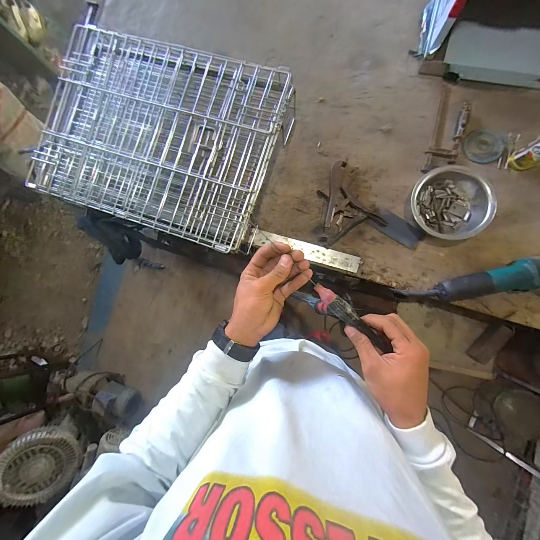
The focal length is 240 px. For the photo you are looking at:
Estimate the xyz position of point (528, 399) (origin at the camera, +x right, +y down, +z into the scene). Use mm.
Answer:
(1238, 623, 1128)

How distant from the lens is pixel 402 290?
625 mm

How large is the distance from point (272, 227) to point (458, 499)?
595 mm

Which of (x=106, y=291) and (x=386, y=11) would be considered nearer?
(x=386, y=11)

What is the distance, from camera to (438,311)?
67.1 centimetres

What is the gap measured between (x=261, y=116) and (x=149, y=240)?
1.031 m

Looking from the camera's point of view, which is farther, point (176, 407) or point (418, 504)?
point (176, 407)

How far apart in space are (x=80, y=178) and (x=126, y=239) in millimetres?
655

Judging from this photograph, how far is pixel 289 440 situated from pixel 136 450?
21.5 centimetres

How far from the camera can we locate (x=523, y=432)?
3.840 ft

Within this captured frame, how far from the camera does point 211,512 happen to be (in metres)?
0.162

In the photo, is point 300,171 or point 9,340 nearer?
point 300,171

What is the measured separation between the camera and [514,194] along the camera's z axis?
0.596m

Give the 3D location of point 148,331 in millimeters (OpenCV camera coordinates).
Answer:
(-777, 396, 1505)

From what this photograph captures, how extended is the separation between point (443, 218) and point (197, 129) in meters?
0.676

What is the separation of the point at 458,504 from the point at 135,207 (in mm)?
802

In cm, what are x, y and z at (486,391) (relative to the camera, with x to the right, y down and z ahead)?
(110.3, 62.0, 119.9)

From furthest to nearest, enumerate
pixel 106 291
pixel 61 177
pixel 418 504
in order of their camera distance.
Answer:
pixel 106 291, pixel 61 177, pixel 418 504

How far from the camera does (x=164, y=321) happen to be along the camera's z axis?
1.537m

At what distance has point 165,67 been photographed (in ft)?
2.034

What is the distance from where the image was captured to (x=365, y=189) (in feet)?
2.157

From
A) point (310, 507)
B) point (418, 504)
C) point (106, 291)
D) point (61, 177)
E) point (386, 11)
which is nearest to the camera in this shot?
point (310, 507)

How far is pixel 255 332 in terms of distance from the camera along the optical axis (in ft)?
1.033
